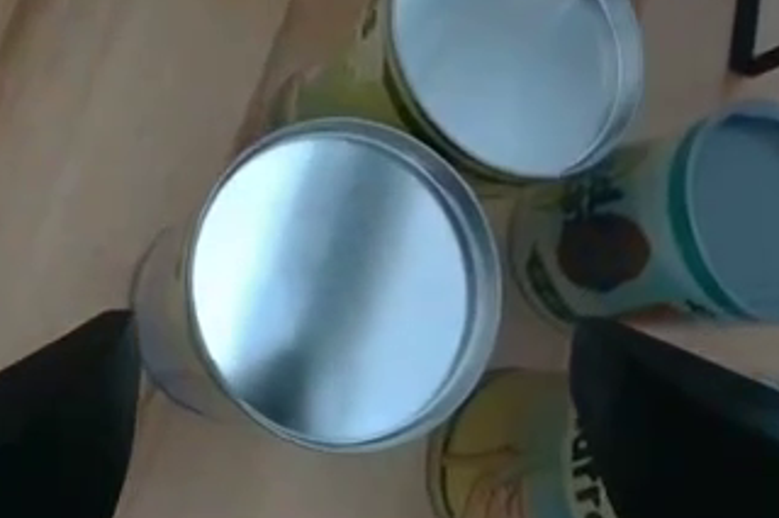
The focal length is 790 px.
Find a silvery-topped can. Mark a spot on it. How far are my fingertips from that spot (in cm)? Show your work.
Where the fingertips would meet: at (373, 359), depth ~ 11.0 cm
Silvery-topped can: at (344, 283), depth ~ 16.0 cm
Ahead = object depth - fingertip depth = 16.0 - 11.0 = 5.0 cm
Right of the fingertips ~ -0.1 cm
Down from the fingertips ~ -0.7 cm
Total distance = sqrt(ahead**2 + right**2 + down**2) = sqrt(5.0**2 + (-0.1)**2 + (-0.7)**2) = 5.0 cm
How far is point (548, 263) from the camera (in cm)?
26.8
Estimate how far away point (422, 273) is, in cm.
16.6
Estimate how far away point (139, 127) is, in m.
0.251
